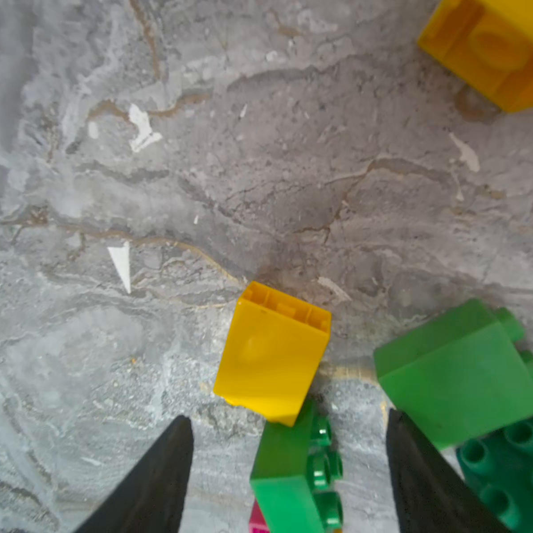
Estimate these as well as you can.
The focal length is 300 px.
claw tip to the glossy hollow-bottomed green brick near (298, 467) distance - 1.1 centimetres
